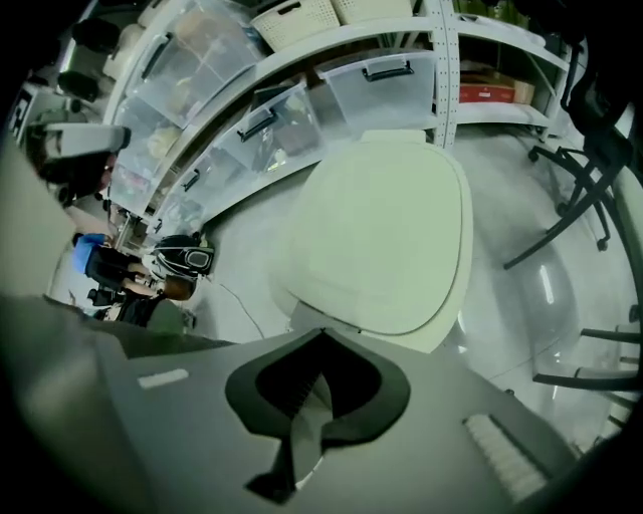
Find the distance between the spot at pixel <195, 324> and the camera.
approximately 0.865 m
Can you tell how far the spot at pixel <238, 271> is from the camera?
approximately 0.857 m
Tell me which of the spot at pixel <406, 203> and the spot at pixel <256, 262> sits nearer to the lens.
the spot at pixel <406, 203>
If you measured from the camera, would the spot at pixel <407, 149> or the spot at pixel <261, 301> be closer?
the spot at pixel <407, 149>
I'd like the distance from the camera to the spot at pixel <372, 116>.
approximately 0.469 m
